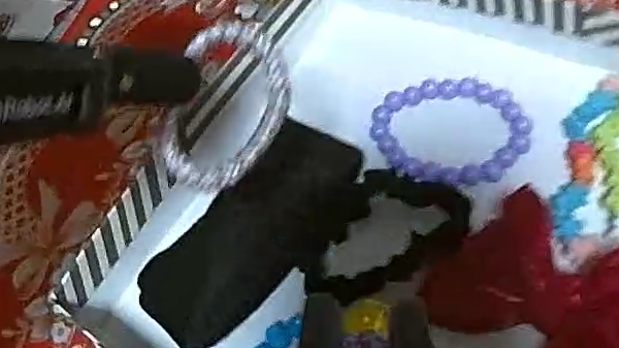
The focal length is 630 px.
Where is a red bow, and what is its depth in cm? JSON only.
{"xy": [614, 321], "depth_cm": 19.3}
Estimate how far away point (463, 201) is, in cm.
25.8
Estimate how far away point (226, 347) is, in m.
0.25
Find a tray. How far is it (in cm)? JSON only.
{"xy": [361, 32], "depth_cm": 34.0}
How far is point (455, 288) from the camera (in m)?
0.23
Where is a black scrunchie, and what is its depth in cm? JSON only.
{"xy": [350, 204], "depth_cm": 26.8}
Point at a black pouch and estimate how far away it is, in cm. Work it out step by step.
Position in the image: (264, 228)
Edge pixels: (166, 331), (349, 145)
Size in pixels = √((349 - 166)² + (331 - 145)²) = 261 px
Real size ≈ 11.0 cm
Depth = focal length × real size / size in pixels = 630 × 11.0 / 261 = 26.6 cm
